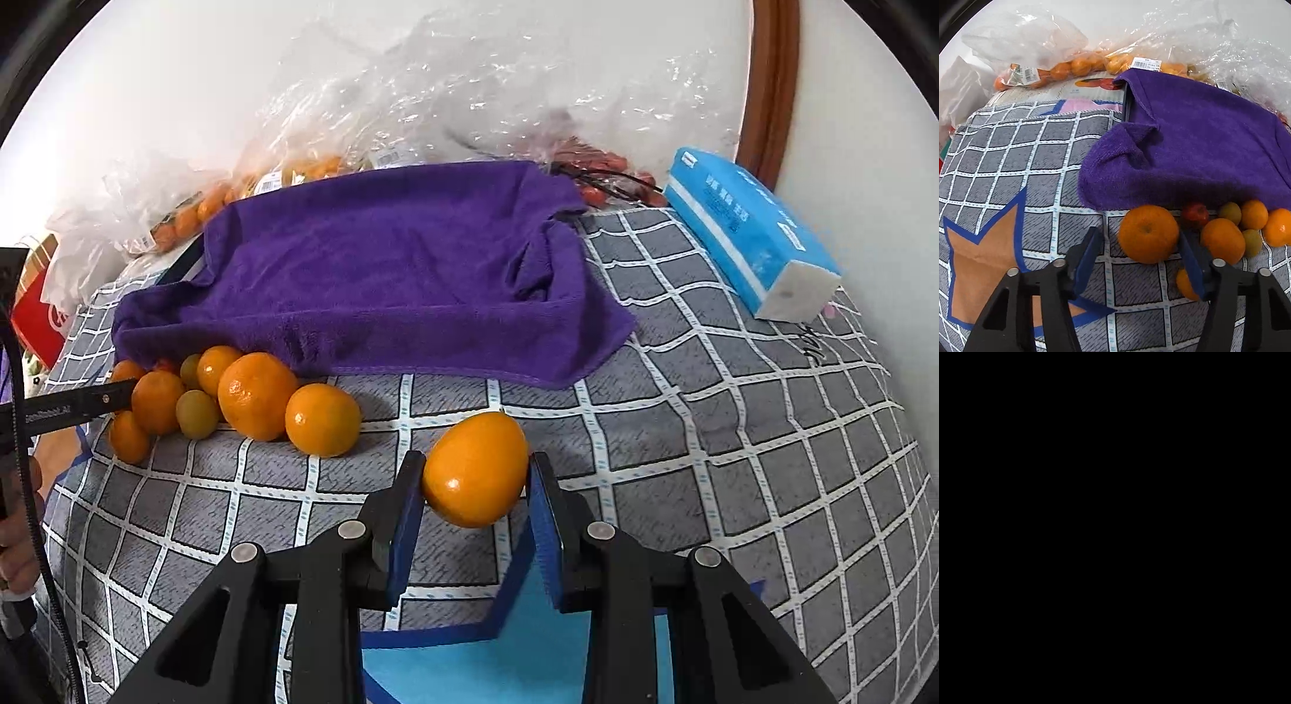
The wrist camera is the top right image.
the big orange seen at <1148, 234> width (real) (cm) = 4
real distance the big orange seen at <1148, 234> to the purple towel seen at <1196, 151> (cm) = 12
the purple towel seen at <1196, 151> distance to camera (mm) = 176
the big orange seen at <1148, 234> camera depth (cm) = 10
